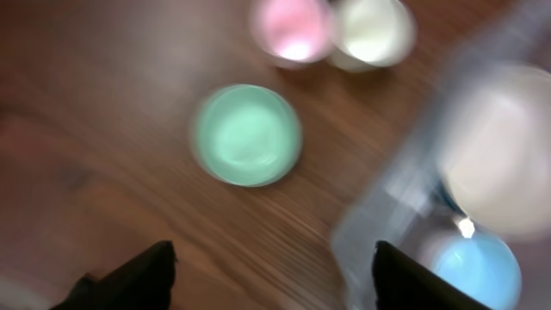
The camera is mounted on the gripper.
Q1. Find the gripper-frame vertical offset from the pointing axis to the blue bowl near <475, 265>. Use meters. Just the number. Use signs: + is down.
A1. 0.247

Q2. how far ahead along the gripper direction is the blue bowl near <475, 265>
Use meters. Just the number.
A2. 0.220

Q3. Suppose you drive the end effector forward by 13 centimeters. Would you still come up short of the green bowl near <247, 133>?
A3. yes

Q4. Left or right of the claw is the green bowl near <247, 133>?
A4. left

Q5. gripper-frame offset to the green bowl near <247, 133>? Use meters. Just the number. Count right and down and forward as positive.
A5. [-0.038, 0.066, 0.278]

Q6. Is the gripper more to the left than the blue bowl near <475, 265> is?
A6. yes

